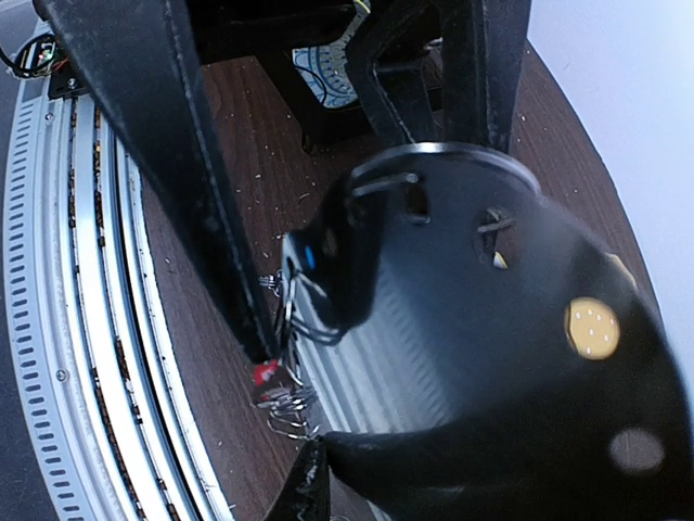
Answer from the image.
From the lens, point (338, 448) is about eight centimetres away.
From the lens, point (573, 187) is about forty-nine centimetres away.
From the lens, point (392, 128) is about ten centimetres away.
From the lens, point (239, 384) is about twenty-nine centimetres away.
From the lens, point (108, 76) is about three centimetres away.
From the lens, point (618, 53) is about forty-five centimetres away.
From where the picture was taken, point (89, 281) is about twenty-seven centimetres away.
